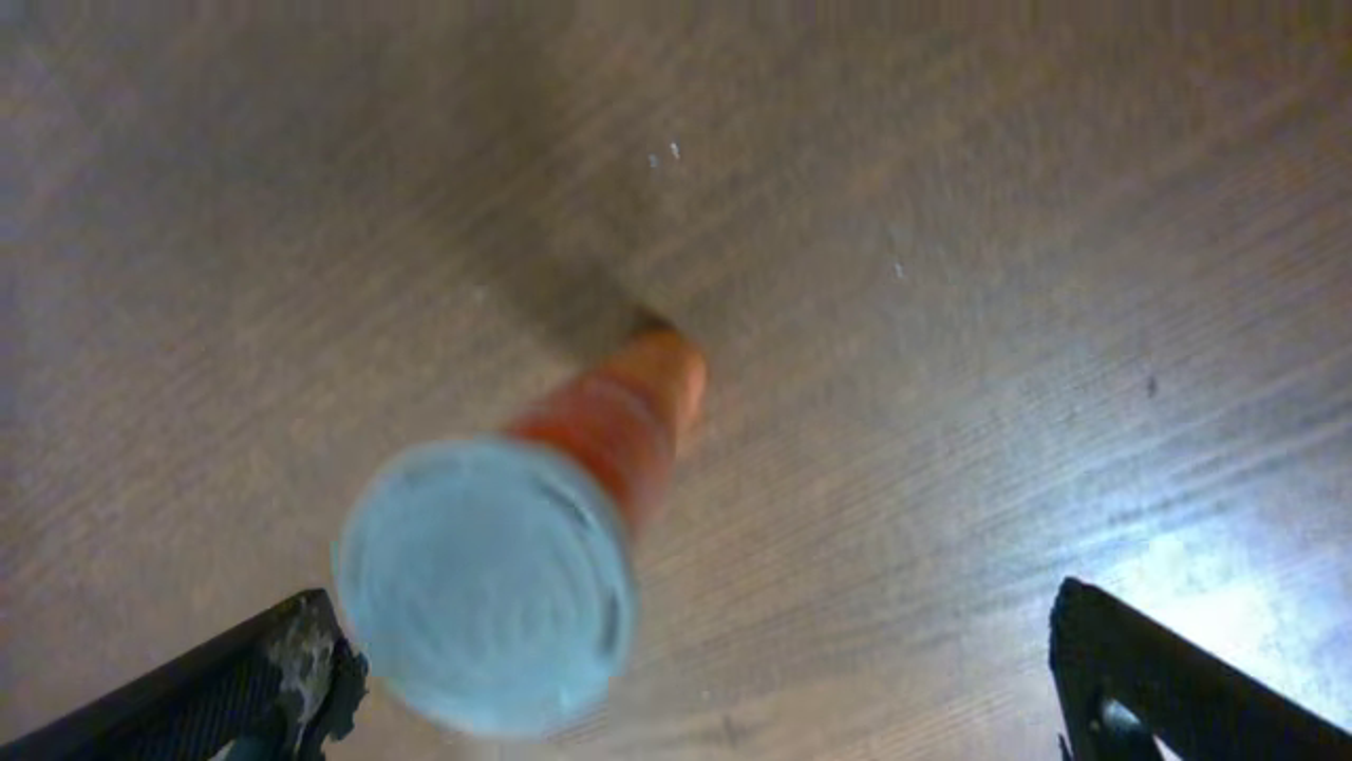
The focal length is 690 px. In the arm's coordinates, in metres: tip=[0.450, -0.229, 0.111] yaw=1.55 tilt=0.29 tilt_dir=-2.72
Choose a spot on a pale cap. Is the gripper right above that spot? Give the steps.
Pale cap: pixel (495, 580)
Spot straight below the gripper: (720, 430)
Error right in the picture ≈ -0.017 m
Error up in the picture ≈ 0.016 m (as if seen from straight overhead; perspective puts the point's pixel below the landing spot)
Picture right, in the arm's axes = (cos(yaw), sin(yaw)) = (cos(1.55), sin(1.55)) = (0.021, 1.000)
Picture up, in the arm's axes = (-sin(yaw), cos(yaw)) = (-1.000, 0.021)
Move = error right × picture right + error up × picture up = -0.017 × (0.021, 1.000) + 0.016 × (-1.000, 0.021) = (-0.016, -0.017) m
New position = tip + move = (0.450, -0.229) + (-0.016, -0.017) = (0.434, -0.246) m
Length of the move = √((-0.016)² + (-0.017)²) = 0.023 m
Lined up (within 0.02 m)? 0.023 ≥ 0.02, so no
